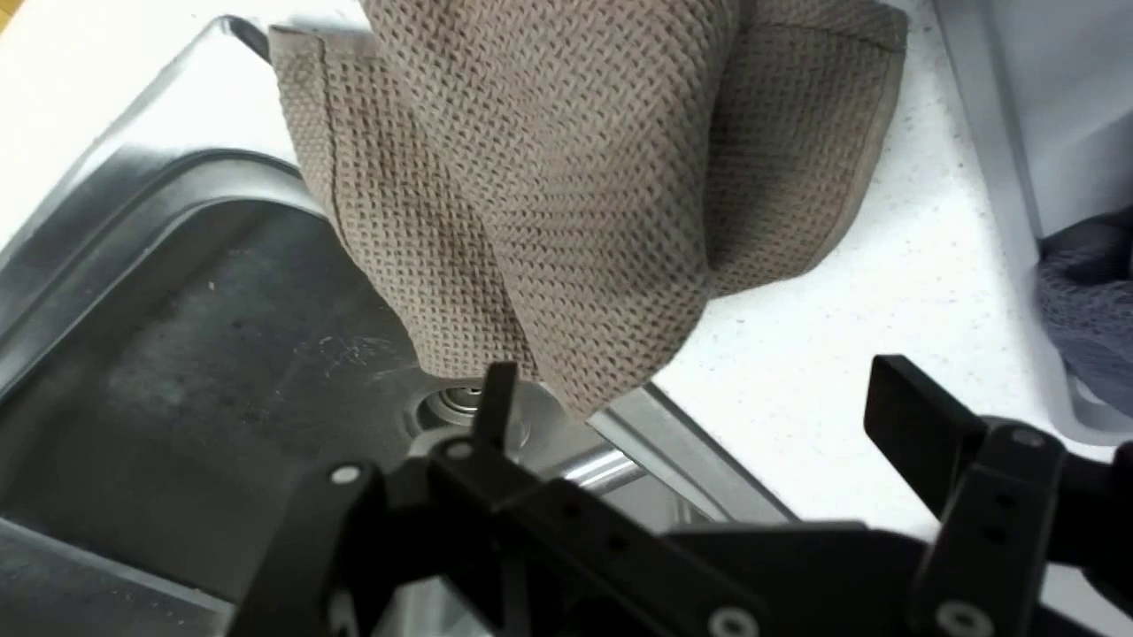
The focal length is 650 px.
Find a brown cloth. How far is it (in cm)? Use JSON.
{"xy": [588, 162], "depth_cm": 18.7}
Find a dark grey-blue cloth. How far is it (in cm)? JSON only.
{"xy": [1083, 266], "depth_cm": 26.8}
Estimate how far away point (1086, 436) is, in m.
0.362
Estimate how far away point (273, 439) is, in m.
0.568
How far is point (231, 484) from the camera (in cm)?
58.0
